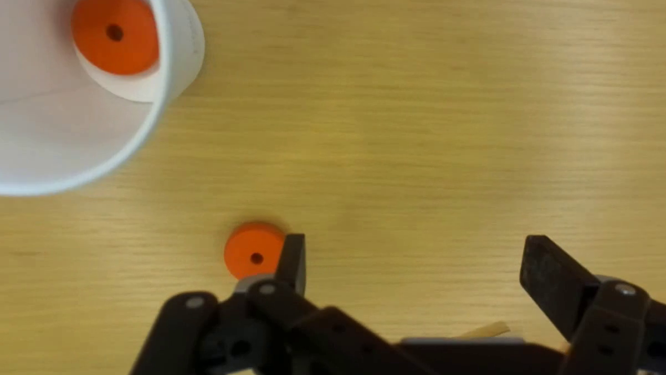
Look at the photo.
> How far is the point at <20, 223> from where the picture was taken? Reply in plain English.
The camera's distance to the point at <20, 223> comes out to 0.226 m.
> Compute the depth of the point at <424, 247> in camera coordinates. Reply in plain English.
Measured from the camera, the point at <424, 247> is 0.246 m away.
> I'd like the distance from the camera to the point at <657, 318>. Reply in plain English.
The point at <657, 318> lies at roughly 0.109 m from the camera.
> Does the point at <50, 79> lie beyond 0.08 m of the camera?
yep
